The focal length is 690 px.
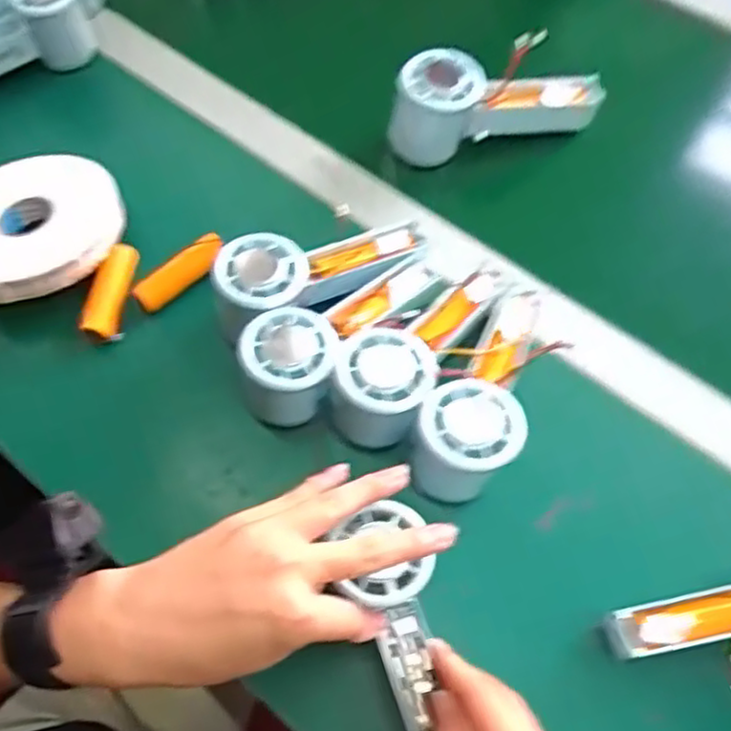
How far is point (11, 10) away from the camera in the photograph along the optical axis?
0.560m

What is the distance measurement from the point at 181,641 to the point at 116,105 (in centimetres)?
47.2

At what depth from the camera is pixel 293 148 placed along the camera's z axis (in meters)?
0.577

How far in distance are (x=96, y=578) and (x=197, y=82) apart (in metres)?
0.456

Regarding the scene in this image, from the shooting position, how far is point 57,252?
459 mm

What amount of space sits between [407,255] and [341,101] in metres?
0.823

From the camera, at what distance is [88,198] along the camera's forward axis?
497 mm

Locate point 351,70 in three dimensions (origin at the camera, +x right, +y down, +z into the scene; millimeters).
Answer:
(-30, -459, 1158)

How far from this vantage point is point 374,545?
0.330 meters

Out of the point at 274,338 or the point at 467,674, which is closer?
the point at 467,674

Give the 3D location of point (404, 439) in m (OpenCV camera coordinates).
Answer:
(0.024, 0.048, 0.440)

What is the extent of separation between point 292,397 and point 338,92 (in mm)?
913

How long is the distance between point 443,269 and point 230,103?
0.823ft

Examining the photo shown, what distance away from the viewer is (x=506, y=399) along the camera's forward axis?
414 mm

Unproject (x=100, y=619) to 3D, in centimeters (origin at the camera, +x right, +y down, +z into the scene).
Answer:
(-12.5, 12.0, 30.1)

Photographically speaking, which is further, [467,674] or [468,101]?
[468,101]

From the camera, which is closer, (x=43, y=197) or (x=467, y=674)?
(x=467, y=674)

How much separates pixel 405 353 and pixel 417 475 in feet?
0.257

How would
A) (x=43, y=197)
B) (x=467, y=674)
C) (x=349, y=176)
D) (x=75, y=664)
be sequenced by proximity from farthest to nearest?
1. (x=349, y=176)
2. (x=43, y=197)
3. (x=467, y=674)
4. (x=75, y=664)

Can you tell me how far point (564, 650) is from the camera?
0.416m

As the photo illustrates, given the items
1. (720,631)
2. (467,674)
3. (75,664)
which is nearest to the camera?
(75,664)

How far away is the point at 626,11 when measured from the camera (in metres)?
1.060

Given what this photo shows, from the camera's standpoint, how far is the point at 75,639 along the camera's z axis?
0.302 meters
